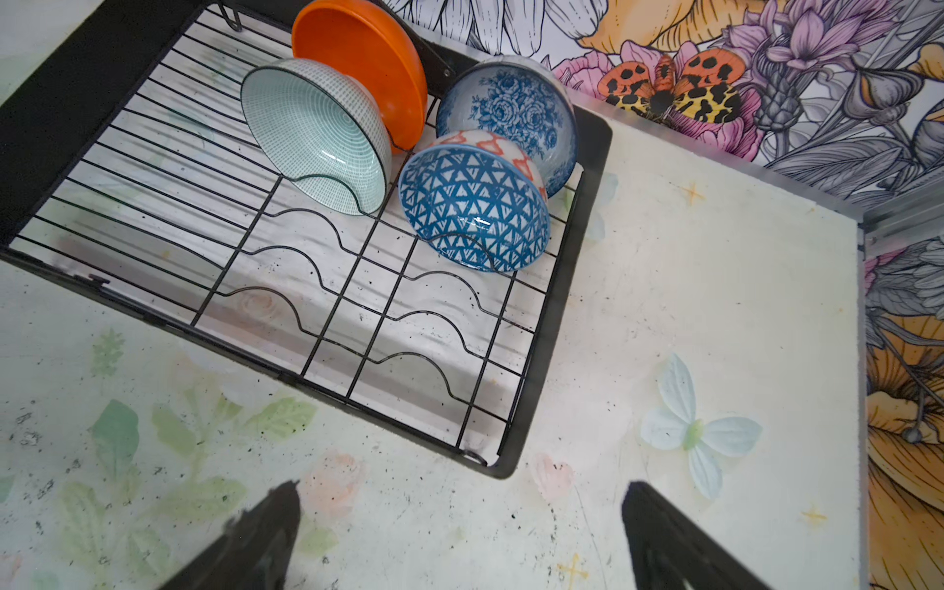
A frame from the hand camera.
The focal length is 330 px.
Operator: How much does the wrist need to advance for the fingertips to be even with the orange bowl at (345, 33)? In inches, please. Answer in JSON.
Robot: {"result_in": 10}
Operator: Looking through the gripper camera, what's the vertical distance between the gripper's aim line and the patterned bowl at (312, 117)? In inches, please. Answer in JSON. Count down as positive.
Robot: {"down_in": -4}
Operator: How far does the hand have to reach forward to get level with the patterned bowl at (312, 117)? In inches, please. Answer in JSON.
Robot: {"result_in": 9}
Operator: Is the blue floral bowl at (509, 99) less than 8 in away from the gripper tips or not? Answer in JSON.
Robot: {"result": false}
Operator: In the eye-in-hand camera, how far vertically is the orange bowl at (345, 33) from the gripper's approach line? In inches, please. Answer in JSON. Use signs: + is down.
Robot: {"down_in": -6}
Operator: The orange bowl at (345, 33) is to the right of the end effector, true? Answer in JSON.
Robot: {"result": false}
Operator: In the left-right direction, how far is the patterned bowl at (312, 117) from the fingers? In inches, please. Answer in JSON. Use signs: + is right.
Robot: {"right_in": -5}
